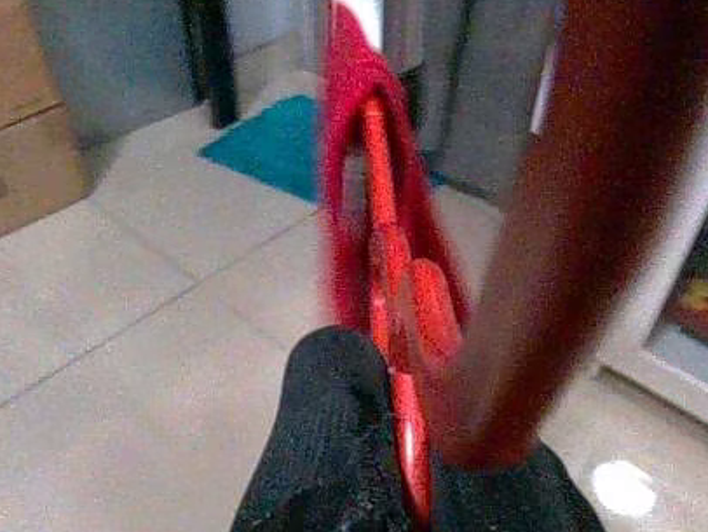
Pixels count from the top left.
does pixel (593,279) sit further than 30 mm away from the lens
Yes.
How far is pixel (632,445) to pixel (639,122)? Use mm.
1022 mm.
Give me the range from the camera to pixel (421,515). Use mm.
65 mm.
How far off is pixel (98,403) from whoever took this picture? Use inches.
41.1 in.
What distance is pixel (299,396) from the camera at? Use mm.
76 mm.
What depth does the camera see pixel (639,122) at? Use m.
0.057 m.
